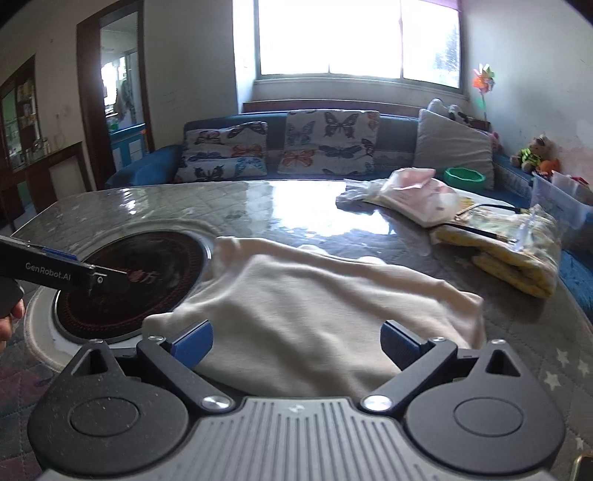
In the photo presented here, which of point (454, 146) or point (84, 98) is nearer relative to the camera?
point (454, 146)

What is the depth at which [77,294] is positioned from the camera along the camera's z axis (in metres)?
0.27

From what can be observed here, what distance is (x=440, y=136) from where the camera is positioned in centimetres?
151.2

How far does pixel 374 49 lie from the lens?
6.558 ft

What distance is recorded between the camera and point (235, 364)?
0.606ft

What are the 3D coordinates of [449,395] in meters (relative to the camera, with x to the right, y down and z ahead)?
(0.038, 0.034, 0.054)

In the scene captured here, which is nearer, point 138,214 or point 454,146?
point 138,214

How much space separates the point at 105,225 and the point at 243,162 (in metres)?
1.34

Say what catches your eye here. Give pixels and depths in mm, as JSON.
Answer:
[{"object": "green bowl", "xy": [465, 176], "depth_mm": 1389}, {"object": "grey star-patterned table", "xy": [156, 207], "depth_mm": 486}, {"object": "cream garment", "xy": [315, 307], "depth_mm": 207}, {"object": "hob", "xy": [133, 274], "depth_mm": 306}]

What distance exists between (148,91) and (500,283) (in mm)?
2507

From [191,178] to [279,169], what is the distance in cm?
56.5

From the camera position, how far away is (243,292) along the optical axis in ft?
0.76

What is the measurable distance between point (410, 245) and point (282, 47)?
267.3cm

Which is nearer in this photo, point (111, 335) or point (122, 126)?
point (111, 335)

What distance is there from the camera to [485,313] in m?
0.23

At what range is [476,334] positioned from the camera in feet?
0.60

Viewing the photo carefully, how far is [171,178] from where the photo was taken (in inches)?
65.14

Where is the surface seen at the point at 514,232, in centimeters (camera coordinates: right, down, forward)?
(29.8, -3.4, 28.9)
